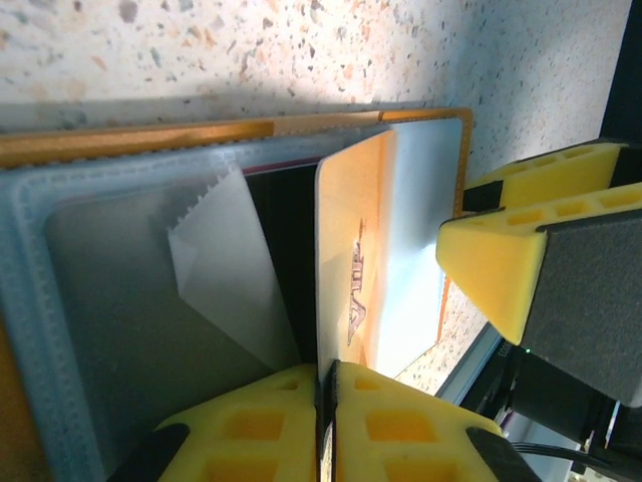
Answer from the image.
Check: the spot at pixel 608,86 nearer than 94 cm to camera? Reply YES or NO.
YES
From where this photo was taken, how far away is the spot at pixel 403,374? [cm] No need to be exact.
17 cm
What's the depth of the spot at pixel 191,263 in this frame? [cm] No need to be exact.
7 cm
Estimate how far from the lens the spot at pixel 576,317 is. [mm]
104 mm
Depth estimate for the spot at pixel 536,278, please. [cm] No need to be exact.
10 cm
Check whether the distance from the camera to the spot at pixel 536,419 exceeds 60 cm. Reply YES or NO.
NO
